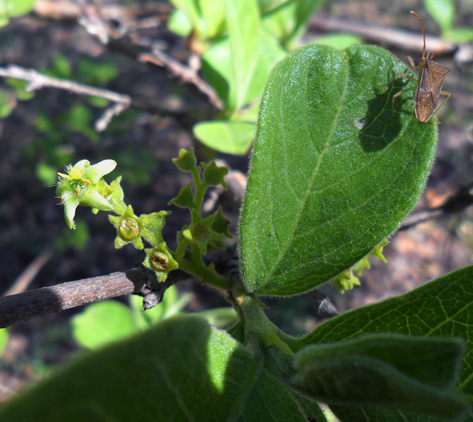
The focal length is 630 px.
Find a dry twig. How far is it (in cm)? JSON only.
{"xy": [382, 35], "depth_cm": 18.0}
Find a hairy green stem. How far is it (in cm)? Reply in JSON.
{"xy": [204, 270], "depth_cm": 9.6}
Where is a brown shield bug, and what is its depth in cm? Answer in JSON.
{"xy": [425, 84], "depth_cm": 11.0}
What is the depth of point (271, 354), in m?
0.088
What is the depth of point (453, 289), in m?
0.088
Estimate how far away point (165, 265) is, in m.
0.091
